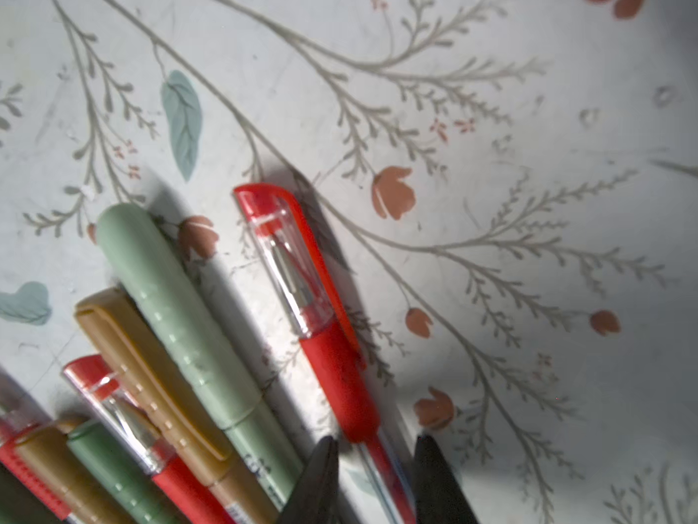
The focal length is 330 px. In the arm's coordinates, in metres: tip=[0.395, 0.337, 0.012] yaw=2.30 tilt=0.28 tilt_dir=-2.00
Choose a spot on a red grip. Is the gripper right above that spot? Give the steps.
Red grip: at (334, 360)
Where the gripper would land: (382, 457)
Offset right in the picture ≈ -0.012 m
Offset up in the picture ≈ 0.030 m
Picture right, in the arm's axes = (cos(yaw), sin(yaw)) = (cos(2.30), sin(2.30)) = (-0.666, 0.746)
Picture up, in the arm's axes = (-sin(yaw), cos(yaw)) = (-0.746, -0.666)
Move = offset right × picture right + offset up × picture up = -0.012 × (-0.666, 0.746) + 0.030 × (-0.746, -0.666) = (-0.014, -0.029) m
New position = tip + move = (0.395, 0.337) + (-0.014, -0.029) = (0.381, 0.308) m
Length of the move = √((-0.014)² + (-0.029)²) = 0.032 m
Lined up (within 0.02 m)? 0.032 ≥ 0.02, so no
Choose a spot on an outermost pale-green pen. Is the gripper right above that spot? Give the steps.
Outermost pale-green pen: at (145, 262)
Where the gripper would land: (382, 457)
Offset right in the picture ≈ -0.057 m
Offset up in the picture ≈ 0.052 m
Picture right, in the arm's axes = (cos(yaw), sin(yaw)) = (cos(2.30), sin(2.30)) = (-0.666, 0.746)
Picture up, in the arm's axes = (-sin(yaw), cos(yaw)) = (-0.746, -0.666)
Move = offset right × picture right + offset up × picture up = -0.057 × (-0.666, 0.746) + 0.052 × (-0.746, -0.666) = (-0.001, -0.077) m
New position = tip + move = (0.395, 0.337) + (-0.001, -0.077) = (0.394, 0.260) m
Length of the move = √((-0.001)² + (-0.077)²) = 0.077 m
Lined up (within 0.02 m)? 0.077 ≥ 0.02, so no
